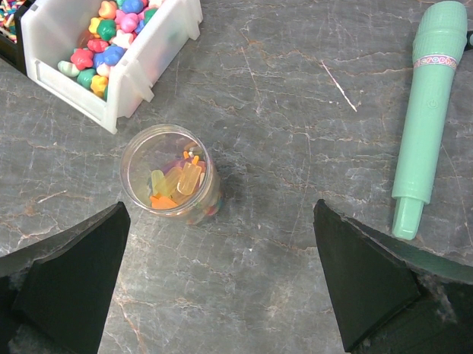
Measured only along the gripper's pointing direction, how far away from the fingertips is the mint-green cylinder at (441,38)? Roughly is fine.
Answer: Approx. 21 centimeters
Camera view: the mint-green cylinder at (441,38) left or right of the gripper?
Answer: Right
